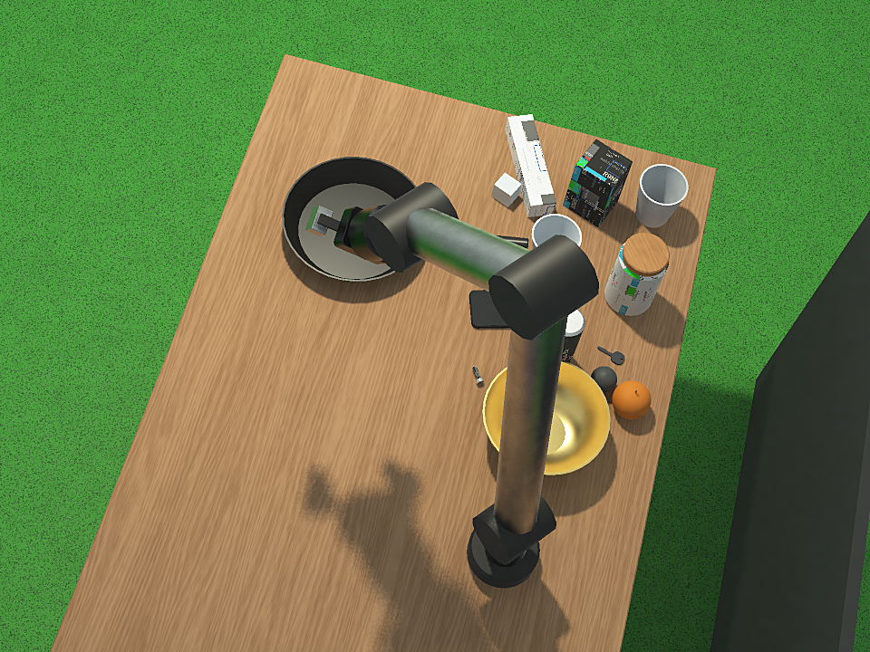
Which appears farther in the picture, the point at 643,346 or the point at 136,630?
the point at 643,346

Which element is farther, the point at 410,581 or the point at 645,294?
the point at 645,294

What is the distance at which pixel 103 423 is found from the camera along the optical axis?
2.98 meters

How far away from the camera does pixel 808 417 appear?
8.433ft

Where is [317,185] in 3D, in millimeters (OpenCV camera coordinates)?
(-197, -237, 2418)

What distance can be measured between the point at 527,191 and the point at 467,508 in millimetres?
564

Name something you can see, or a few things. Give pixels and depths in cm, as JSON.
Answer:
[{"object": "jar", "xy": [637, 273], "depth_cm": 225.7}, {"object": "ball", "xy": [604, 378], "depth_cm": 227.2}]

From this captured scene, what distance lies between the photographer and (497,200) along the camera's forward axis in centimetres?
245.5

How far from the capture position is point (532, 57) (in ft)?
11.52

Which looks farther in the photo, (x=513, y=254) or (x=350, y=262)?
(x=350, y=262)

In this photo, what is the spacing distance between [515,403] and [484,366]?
595 mm

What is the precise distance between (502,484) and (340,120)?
86.3 centimetres

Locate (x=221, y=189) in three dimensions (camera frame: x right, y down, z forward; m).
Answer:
(-0.483, -0.309, 3.260)

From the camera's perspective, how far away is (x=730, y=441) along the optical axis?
3084 mm

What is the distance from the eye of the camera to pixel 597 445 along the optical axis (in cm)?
221.0

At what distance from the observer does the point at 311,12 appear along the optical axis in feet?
11.53

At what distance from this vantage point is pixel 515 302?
152.5 cm

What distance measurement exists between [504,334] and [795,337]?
0.81m
